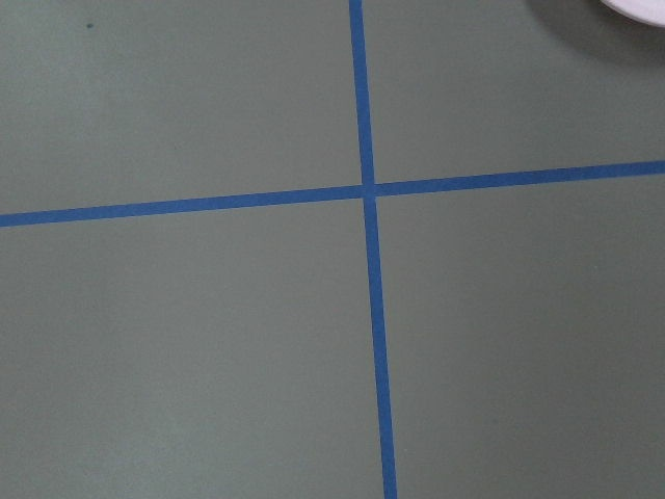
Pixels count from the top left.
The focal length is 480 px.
Estimate how far from the lens pixel (x=426, y=435) is. Answer: approx. 37.9 cm
What's the camera's distance to pixel (x=595, y=296)? Answer: approx. 36.7 cm
depth from camera for pixel (x=439, y=370) Answer: approx. 37.8 cm
Could you estimate how far pixel (x=8, y=153) is from the camera? Answer: approx. 40.6 cm
